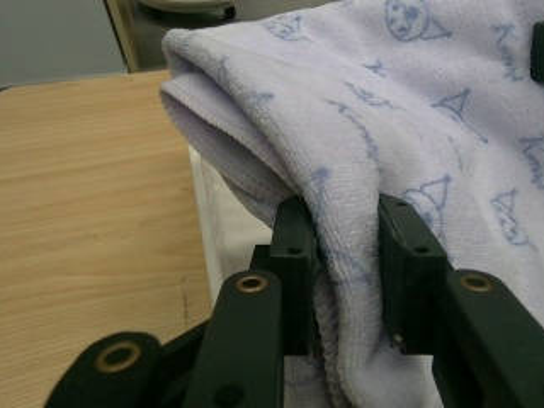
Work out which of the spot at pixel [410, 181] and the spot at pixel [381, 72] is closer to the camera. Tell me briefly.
That's the spot at pixel [410, 181].
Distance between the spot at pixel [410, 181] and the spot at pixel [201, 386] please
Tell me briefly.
Straight line: 7.6 cm.
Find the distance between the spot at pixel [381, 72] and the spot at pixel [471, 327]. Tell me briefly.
The distance is about 12.6 cm.
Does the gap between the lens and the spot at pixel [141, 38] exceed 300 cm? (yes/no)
no
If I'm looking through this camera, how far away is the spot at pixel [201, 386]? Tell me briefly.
The depth is 5.0 cm.
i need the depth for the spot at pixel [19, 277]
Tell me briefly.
Somewhere near 25.4 cm.
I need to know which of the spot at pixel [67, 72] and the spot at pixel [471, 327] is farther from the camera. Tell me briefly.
I think the spot at pixel [67, 72].
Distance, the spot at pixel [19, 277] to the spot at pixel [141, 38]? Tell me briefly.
Around 156.8 cm.
